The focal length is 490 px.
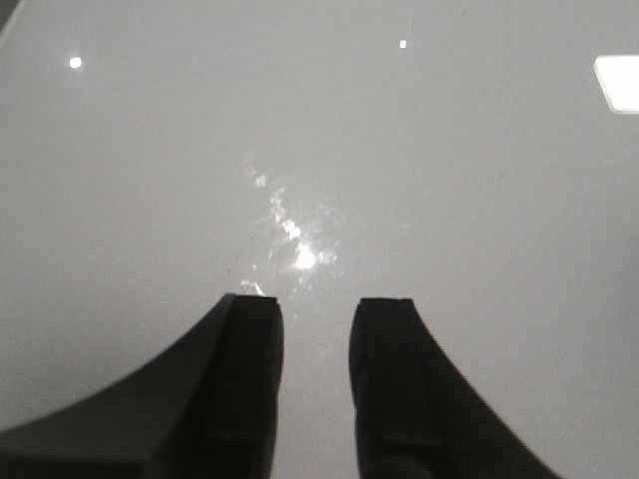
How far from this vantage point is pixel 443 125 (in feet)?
1.37

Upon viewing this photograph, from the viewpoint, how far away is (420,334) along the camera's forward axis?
10.0 centimetres

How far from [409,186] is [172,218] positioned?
7.27 inches

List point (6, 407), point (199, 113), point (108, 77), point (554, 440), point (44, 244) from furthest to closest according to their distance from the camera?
point (108, 77)
point (199, 113)
point (44, 244)
point (6, 407)
point (554, 440)

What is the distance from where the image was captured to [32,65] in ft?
1.59

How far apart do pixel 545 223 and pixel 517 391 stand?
0.13 meters

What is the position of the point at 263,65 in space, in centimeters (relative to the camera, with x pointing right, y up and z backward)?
(-5.5, 14.6, -47.2)

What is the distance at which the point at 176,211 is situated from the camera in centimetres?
37.7

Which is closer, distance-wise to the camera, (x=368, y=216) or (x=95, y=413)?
(x=95, y=413)

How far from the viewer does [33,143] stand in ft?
1.39

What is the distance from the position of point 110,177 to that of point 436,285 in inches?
10.63

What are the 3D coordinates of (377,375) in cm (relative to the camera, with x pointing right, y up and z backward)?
(1.0, -2.8, -8.5)

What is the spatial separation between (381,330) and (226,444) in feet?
0.13

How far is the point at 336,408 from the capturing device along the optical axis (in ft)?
0.95

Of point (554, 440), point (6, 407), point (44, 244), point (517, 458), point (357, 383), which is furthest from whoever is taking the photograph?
point (44, 244)

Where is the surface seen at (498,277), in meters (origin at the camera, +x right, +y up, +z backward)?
(0.122, -0.041, -0.335)

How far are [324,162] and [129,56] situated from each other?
0.24m

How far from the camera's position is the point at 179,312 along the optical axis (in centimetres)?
32.9

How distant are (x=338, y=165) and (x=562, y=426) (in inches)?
9.21

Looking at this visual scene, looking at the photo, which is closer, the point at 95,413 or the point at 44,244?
the point at 95,413

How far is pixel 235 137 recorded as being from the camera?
1.376 feet

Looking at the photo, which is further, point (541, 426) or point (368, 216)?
point (368, 216)

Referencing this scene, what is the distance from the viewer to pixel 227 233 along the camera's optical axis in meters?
0.36
